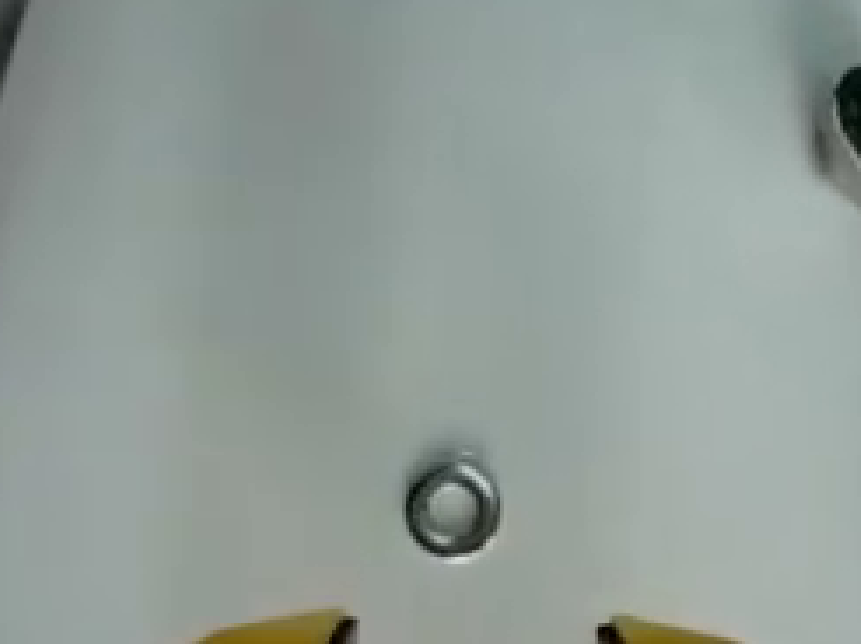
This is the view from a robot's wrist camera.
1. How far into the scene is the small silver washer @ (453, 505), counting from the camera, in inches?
5.8
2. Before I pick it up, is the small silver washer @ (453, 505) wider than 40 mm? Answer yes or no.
No.
